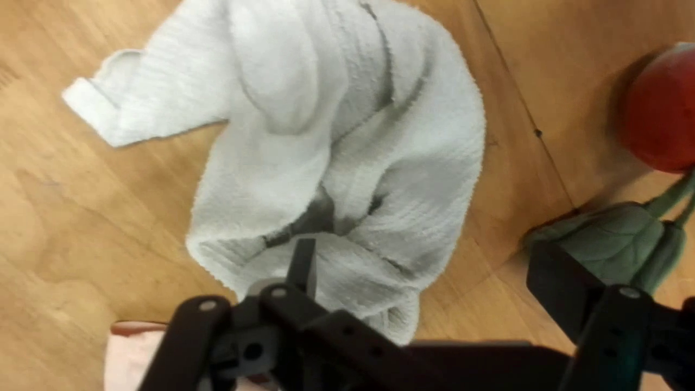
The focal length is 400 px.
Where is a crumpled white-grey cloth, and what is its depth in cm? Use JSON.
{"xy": [348, 163], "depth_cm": 20.0}
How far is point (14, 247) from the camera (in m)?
0.22
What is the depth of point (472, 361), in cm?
9.0
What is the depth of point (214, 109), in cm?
20.4
